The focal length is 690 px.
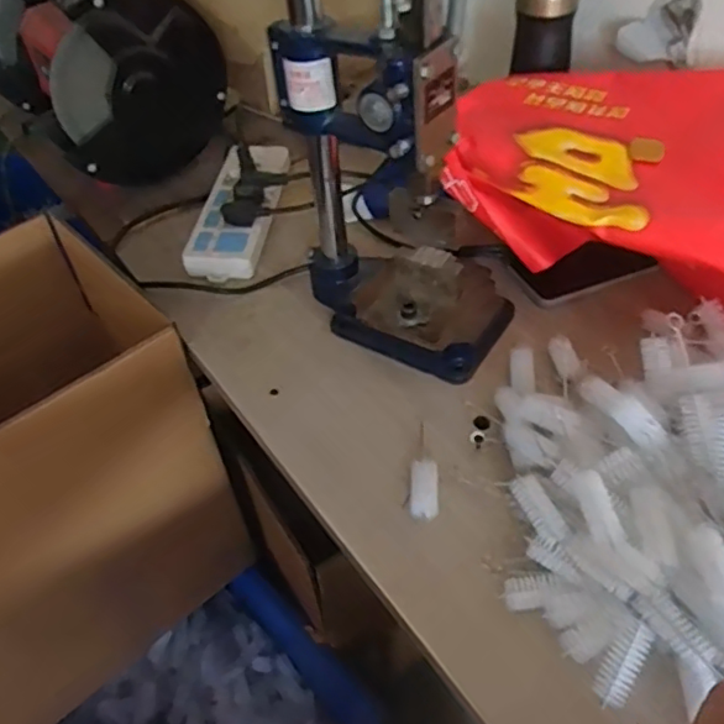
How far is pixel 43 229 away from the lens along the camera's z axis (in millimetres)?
809

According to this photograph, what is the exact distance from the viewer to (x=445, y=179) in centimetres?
65.7

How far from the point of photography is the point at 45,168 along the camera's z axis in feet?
3.612

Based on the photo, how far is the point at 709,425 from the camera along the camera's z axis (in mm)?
465

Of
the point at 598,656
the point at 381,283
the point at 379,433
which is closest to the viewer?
the point at 598,656

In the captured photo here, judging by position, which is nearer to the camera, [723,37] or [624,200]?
[624,200]

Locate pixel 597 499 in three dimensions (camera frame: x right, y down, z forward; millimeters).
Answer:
(152, 88, 454)

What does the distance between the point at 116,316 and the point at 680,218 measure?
0.673 meters

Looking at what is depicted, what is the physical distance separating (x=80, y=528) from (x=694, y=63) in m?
0.828

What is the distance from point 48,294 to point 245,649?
2.026 ft

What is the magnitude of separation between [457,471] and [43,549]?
0.410 m

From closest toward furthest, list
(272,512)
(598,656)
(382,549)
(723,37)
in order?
(598,656) → (382,549) → (723,37) → (272,512)

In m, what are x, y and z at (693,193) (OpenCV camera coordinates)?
(0.292, -0.149, 0.605)

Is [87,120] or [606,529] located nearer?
[606,529]

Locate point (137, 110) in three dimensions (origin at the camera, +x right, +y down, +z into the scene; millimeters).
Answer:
(-275, -309, 816)

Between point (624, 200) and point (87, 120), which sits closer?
point (624, 200)

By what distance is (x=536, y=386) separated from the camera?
0.605m

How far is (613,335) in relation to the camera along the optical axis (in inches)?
26.73

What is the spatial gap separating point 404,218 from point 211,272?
266mm

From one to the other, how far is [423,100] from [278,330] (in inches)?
11.87

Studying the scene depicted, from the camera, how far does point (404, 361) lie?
62.6 centimetres

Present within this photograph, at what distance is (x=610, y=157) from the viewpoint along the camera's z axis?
0.664 m

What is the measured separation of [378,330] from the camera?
25.07 inches
